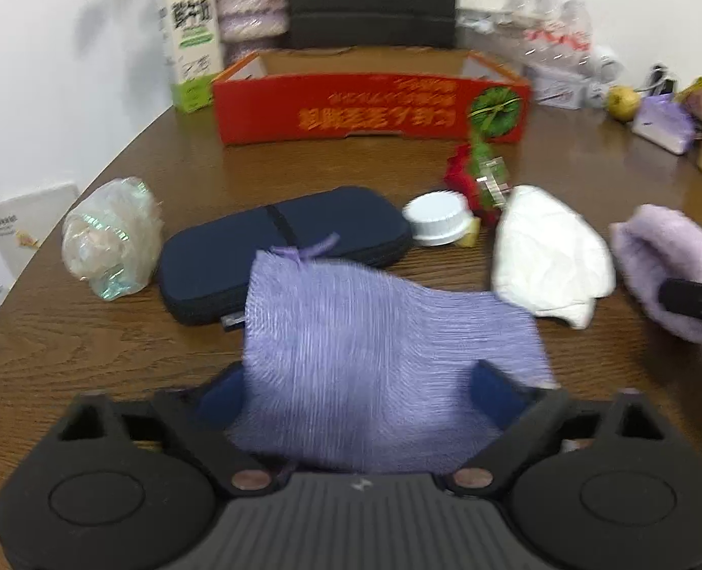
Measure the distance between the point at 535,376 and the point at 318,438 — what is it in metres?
0.10

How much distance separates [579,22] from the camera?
0.50 metres

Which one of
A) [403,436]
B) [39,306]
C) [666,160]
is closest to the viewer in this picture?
[403,436]

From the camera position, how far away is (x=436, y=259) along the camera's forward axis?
221 millimetres

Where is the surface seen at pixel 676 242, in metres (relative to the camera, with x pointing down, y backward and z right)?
(-0.022, -0.150, 0.178)

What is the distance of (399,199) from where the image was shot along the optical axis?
0.28m

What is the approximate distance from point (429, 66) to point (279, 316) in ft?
1.68

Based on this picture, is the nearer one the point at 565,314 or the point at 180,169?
the point at 565,314

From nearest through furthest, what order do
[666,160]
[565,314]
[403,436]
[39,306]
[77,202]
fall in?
[403,436] → [565,314] → [39,306] → [77,202] → [666,160]

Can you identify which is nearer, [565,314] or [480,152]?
[565,314]

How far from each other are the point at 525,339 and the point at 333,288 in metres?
0.09

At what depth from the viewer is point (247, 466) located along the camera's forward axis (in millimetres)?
64

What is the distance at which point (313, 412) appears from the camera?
0.14 meters

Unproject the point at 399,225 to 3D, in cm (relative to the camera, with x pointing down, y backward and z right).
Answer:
(-3.3, -20.7, 2.7)

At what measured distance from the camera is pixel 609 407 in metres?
0.08

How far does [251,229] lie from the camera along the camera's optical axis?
20.0 cm

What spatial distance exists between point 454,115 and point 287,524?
0.38m

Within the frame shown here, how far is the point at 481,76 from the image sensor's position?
0.44 m

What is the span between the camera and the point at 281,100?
333 mm

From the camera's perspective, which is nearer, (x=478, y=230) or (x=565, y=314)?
(x=565, y=314)

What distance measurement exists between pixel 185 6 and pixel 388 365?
53.7cm

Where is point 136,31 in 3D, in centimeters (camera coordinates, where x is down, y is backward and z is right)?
(-47.4, -51.2, -41.2)
